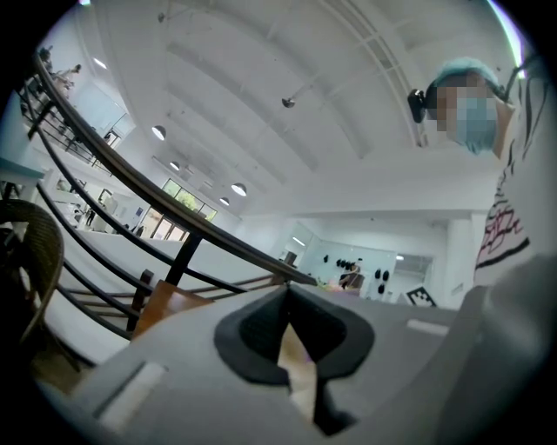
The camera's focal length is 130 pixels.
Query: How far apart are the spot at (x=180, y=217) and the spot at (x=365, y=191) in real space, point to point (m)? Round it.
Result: 2.59 meters
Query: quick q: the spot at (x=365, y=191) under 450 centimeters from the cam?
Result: yep
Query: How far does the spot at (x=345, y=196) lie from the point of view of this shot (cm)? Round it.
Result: 239 centimeters
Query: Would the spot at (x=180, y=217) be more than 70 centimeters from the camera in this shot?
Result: nope
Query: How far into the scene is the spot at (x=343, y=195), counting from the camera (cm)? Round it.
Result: 244 centimeters
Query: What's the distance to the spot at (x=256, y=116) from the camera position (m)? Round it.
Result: 2.85 meters
